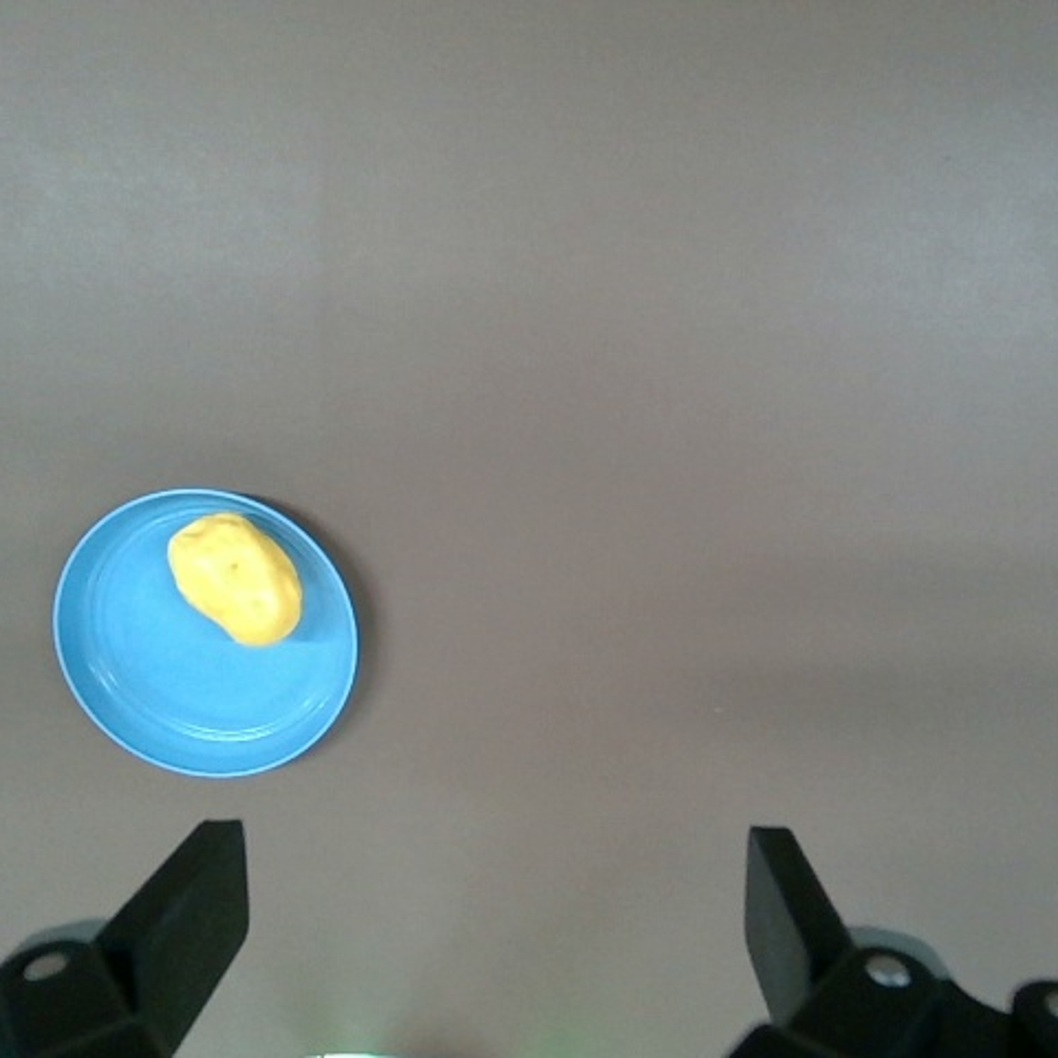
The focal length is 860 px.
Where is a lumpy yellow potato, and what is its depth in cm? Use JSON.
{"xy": [234, 574], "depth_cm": 51.7}
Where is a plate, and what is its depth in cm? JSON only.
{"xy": [199, 704], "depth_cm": 58.1}
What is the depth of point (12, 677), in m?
0.58
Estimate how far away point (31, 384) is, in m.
0.54
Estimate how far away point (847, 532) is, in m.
0.56
